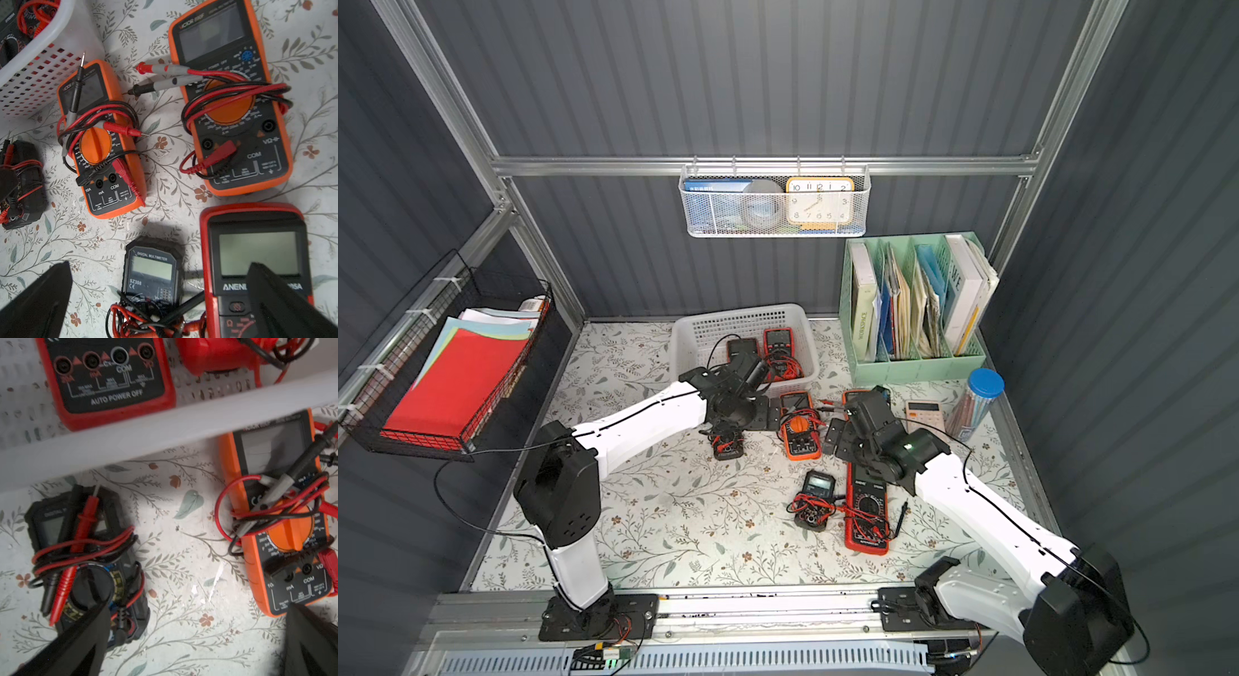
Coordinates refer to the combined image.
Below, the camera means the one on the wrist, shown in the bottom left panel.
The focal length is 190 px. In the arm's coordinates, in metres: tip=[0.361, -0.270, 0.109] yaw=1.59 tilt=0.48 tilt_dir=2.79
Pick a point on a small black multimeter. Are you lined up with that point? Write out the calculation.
Small black multimeter: at (88, 554)
Going straight down, the gripper lands at: (178, 559)
Error right in the image ≈ -0.067 m
Error up in the image ≈ 0.018 m
Image right, in the arm's axes = (cos(yaw), sin(yaw)) = (cos(1.59), sin(1.59)) = (-0.019, 1.000)
Image up, in the arm's axes = (-sin(yaw), cos(yaw)) = (-1.000, -0.019)
Move = error right × image right + error up × image up = -0.067 × (-0.019, 1.000) + 0.018 × (-1.000, -0.019) = (-0.017, -0.067) m
Goal = tip + move = (0.361, -0.270) + (-0.017, -0.067) = (0.344, -0.337) m
Distance to move = √((-0.017)² + (-0.067)²) = 0.069 m
Lined up (within 0.02 m)? 0.069 ≥ 0.02, so no
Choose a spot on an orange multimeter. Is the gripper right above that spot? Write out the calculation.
Orange multimeter: at (279, 513)
Going straight down, the gripper lands at: (178, 559)
Error right in the image ≈ 0.074 m
Error up in the image ≈ 0.044 m
Image right, in the arm's axes = (cos(yaw), sin(yaw)) = (cos(1.59), sin(1.59)) = (-0.019, 1.000)
Image up, in the arm's axes = (-sin(yaw), cos(yaw)) = (-1.000, -0.019)
Move = error right × image right + error up × image up = 0.074 × (-0.019, 1.000) + 0.044 × (-1.000, -0.019) = (-0.045, 0.073) m
Goal = tip + move = (0.361, -0.270) + (-0.045, 0.073) = (0.316, -0.197) m
Distance to move = √((-0.045)² + 0.073²) = 0.086 m
Lined up (within 0.02 m)? 0.086 ≥ 0.02, so no
